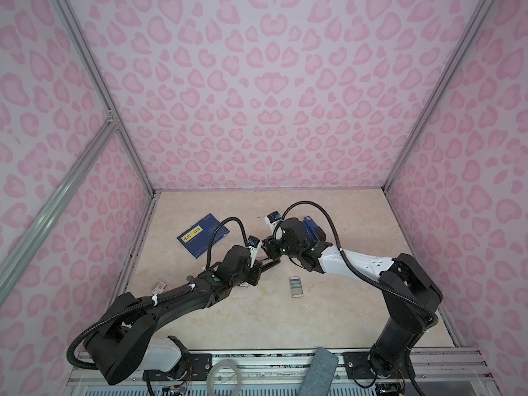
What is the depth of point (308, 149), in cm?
109.9
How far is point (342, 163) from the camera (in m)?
1.159
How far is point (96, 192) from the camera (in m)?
0.862
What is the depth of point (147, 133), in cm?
101.9
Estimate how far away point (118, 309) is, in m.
0.448
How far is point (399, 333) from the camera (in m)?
0.554
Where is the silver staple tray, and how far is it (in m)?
(295, 284), 0.915 m
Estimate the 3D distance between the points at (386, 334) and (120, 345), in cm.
57.6
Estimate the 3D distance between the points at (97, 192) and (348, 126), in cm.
99.1
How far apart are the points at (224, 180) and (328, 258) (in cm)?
73.8
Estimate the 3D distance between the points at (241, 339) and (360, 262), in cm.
47.9
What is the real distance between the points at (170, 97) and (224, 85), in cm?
20.6
